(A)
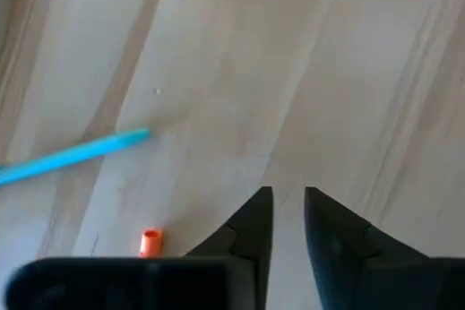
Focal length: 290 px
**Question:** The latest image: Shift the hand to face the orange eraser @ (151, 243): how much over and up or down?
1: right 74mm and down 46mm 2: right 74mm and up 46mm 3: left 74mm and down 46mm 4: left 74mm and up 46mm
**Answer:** 3: left 74mm and down 46mm

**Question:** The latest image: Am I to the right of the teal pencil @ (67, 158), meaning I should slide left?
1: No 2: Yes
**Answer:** 2: Yes

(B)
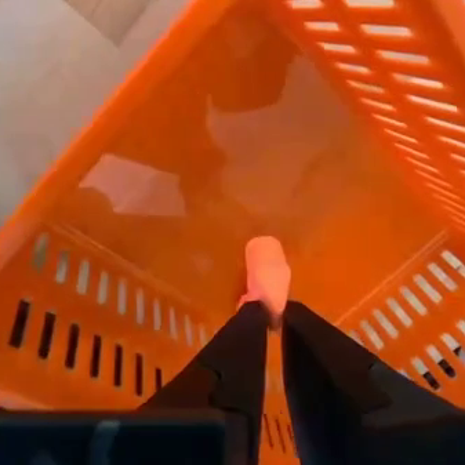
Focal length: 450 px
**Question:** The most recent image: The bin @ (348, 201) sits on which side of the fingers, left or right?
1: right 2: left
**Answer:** 1: right

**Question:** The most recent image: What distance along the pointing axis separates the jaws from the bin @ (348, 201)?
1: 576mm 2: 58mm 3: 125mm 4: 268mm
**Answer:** 2: 58mm

